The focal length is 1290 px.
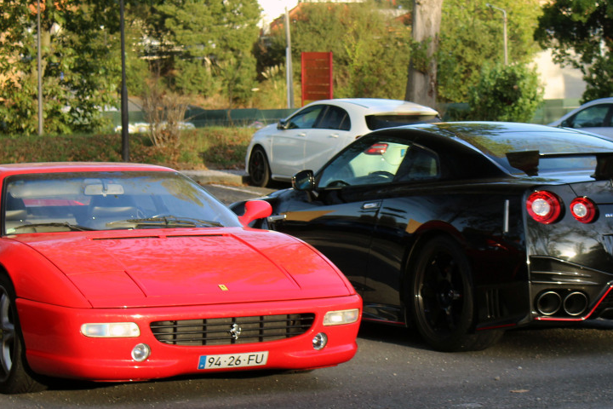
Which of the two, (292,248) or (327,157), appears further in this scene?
(327,157)

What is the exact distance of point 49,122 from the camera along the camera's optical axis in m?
30.8

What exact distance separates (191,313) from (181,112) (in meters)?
22.5

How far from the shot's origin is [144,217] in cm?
786

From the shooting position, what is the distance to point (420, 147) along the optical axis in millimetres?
8907

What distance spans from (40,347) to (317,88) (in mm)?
31121

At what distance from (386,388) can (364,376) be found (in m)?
0.43

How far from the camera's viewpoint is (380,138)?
9.34 meters

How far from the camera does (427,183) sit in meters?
8.65

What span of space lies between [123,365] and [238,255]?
1.06m

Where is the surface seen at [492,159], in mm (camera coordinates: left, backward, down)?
(-1205, -8298, -290)

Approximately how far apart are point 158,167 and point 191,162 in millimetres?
20159

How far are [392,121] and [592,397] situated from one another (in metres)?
13.8

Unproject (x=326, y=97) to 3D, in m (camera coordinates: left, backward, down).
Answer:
(-0.60, -38.51, -3.19)

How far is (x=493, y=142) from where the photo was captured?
28.4ft

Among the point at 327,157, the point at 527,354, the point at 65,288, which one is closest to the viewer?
the point at 65,288

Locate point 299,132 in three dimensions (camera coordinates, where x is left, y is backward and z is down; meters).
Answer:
(0.12, -22.16, -1.23)

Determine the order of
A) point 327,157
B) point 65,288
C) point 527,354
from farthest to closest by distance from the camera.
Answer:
point 327,157 → point 527,354 → point 65,288

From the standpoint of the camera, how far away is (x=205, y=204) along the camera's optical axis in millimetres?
8189

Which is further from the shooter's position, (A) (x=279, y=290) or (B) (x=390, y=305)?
(B) (x=390, y=305)

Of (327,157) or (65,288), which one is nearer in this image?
(65,288)

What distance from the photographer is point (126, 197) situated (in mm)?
7969

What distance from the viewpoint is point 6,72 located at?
29.9 m
